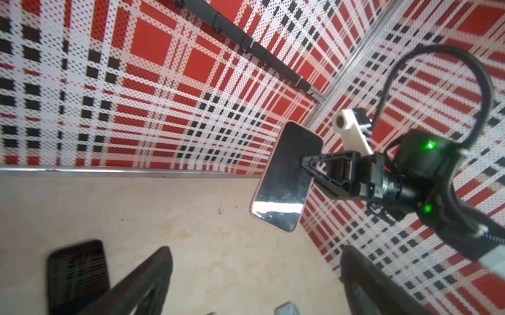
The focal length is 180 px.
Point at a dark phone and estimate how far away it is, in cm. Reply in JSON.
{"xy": [279, 197], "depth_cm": 25.5}
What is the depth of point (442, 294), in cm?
52.4
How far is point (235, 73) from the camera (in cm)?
53.0
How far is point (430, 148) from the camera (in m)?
0.250
